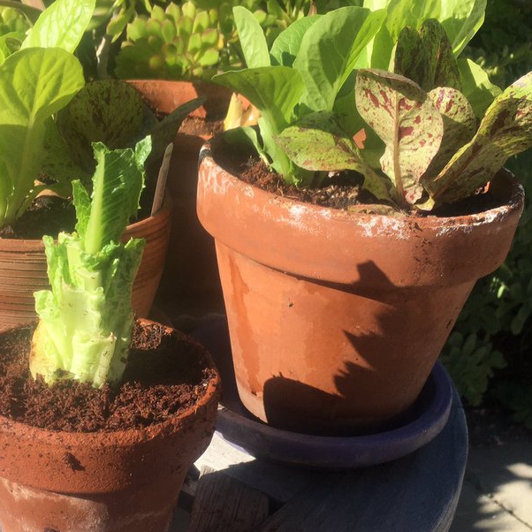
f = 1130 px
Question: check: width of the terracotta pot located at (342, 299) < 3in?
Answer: No

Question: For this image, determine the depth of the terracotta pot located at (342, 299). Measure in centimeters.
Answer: 69cm

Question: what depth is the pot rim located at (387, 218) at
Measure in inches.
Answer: 25in

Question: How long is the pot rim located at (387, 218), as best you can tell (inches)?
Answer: 7in

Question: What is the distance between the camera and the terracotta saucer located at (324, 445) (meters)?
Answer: 0.72m

